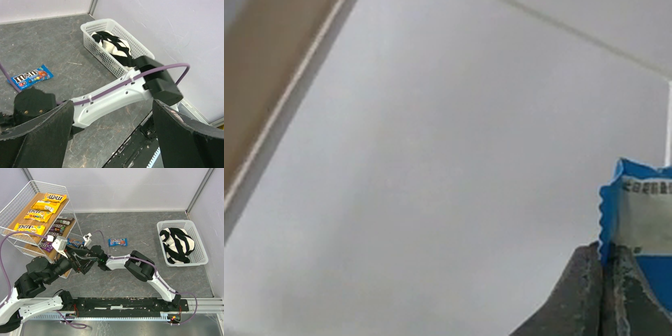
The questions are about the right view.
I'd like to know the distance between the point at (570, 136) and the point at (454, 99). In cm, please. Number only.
8.1
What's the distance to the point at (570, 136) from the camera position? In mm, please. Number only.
473
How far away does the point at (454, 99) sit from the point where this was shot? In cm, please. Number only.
47.3
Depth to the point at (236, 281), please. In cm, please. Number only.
58.5
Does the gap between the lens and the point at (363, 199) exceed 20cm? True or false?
true
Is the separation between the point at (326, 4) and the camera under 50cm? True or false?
true
